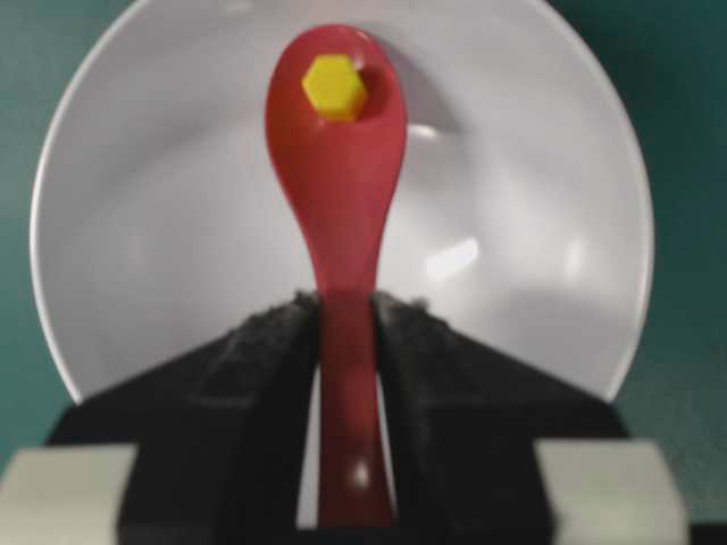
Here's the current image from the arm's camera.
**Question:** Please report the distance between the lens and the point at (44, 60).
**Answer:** 0.259 meters

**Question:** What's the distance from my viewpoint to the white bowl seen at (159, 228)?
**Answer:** 0.225 meters

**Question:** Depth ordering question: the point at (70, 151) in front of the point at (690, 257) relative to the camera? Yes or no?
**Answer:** yes

